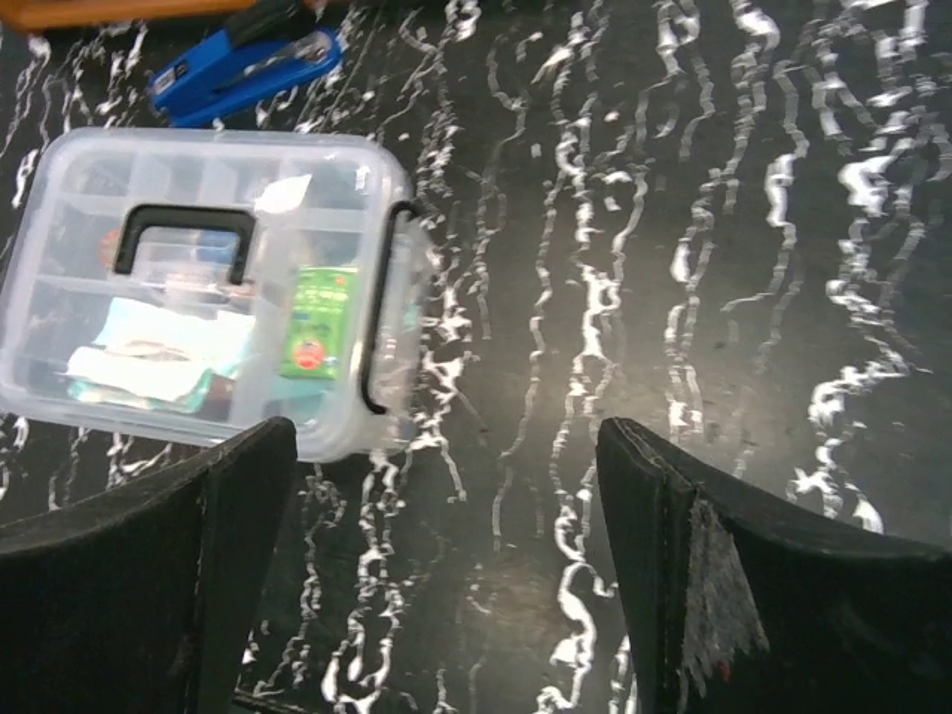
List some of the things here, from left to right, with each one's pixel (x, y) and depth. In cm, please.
clear plastic box: [189, 286]; 30.4 cm
blue stapler: [265, 49]; 43.4 cm
green packet: [322, 296]; 29.2 cm

